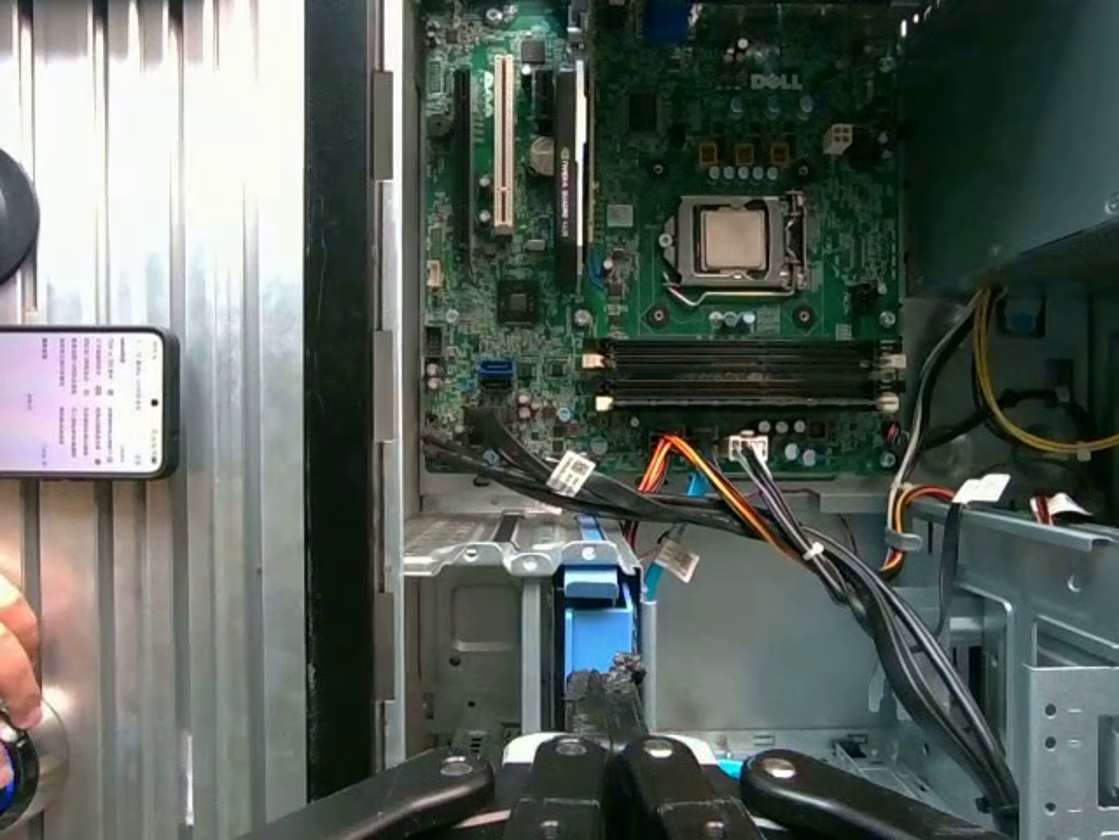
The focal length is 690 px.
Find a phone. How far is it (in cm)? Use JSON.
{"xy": [88, 392], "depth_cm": 35.4}
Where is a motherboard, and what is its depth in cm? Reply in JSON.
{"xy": [661, 191], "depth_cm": 35.3}
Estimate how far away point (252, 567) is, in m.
0.369
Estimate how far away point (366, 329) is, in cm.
19.5
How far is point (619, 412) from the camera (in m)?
0.352
